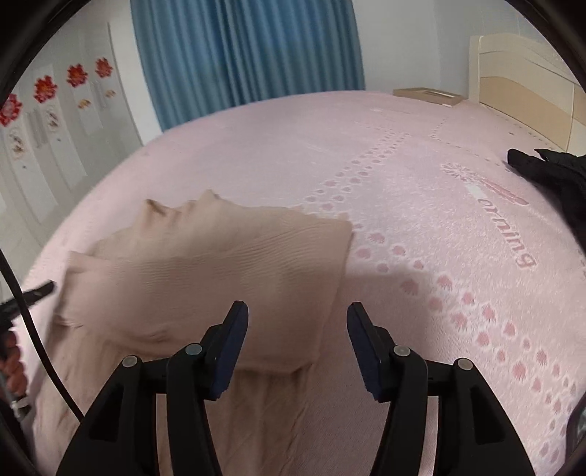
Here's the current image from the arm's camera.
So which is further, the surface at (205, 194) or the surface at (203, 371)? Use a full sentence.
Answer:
When the surface at (205, 194) and the surface at (203, 371) are compared by camera distance, the farther is the surface at (205, 194).
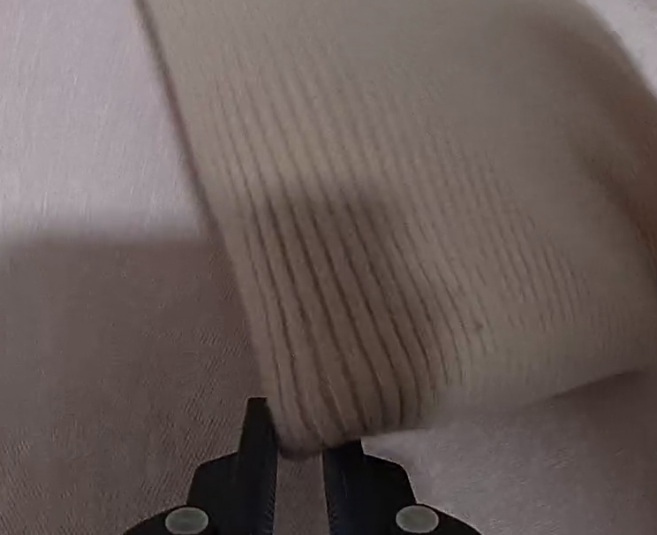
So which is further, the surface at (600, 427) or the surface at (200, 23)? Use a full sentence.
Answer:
When the surface at (600, 427) and the surface at (200, 23) are compared by camera distance, the farther is the surface at (200, 23).
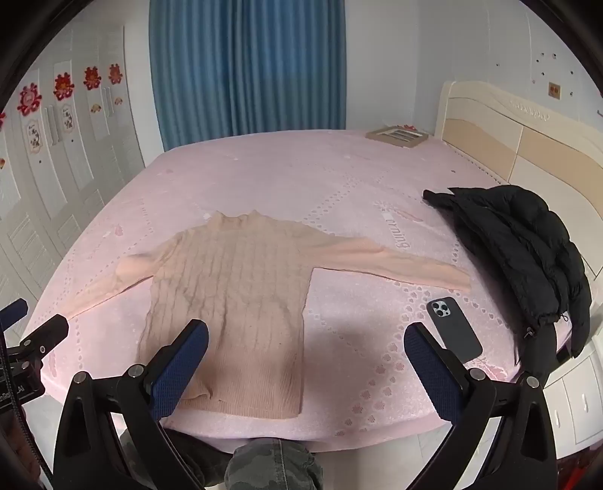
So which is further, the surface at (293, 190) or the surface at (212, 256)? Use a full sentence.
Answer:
When the surface at (293, 190) and the surface at (212, 256) are compared by camera distance, the farther is the surface at (293, 190).
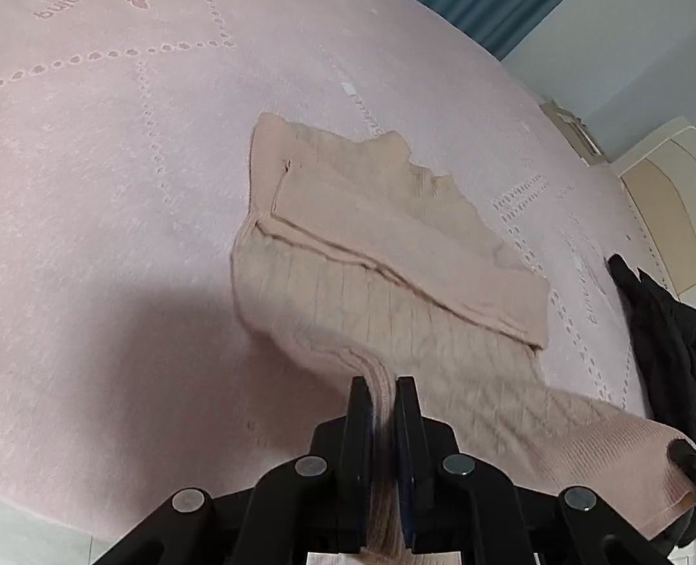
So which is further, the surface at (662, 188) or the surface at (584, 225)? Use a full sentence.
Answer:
When the surface at (662, 188) and the surface at (584, 225) are compared by camera distance, the farther is the surface at (662, 188).
